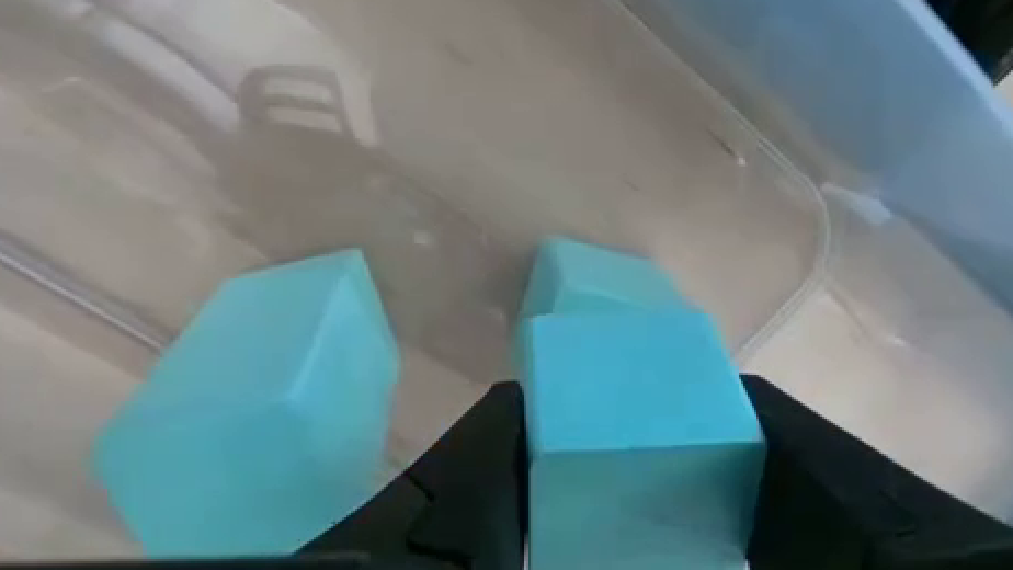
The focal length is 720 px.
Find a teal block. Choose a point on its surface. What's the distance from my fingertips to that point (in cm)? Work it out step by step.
Where the fingertips would meet: at (629, 410), depth ≈ 10.9 cm
Teal block: at (636, 450), depth ≈ 8.3 cm
Forward = object depth − fingertip depth = 8.3 − 10.9 = -2.6 cm
Right of the fingertips ≈ -0.2 cm
Down from the fingertips ≈ 0.0 cm
Straight-line distance = √(forward² + right² + down²) = √((-2.6)² + (-0.2)² + 0.0²) = 2.6 cm
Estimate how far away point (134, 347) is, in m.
0.162
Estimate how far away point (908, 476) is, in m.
0.072
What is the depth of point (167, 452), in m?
0.096
